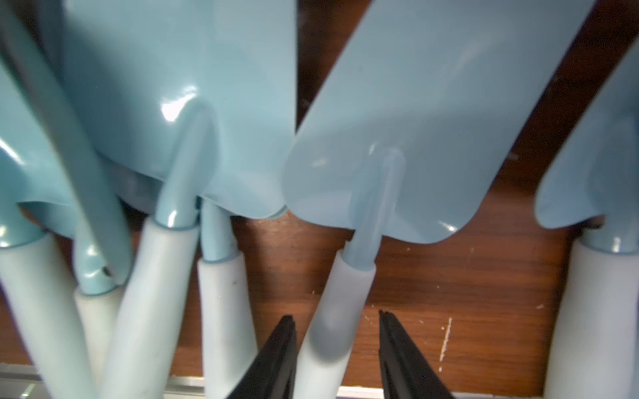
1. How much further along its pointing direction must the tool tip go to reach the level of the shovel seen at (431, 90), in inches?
0.7 inches.
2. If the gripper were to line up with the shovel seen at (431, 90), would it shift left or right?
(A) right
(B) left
(A)
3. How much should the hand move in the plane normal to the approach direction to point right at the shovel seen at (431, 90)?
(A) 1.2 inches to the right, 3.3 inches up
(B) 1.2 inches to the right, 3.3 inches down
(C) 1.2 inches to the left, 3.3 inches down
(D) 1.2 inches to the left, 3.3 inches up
(A)
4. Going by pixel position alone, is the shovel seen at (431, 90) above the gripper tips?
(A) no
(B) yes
(B)
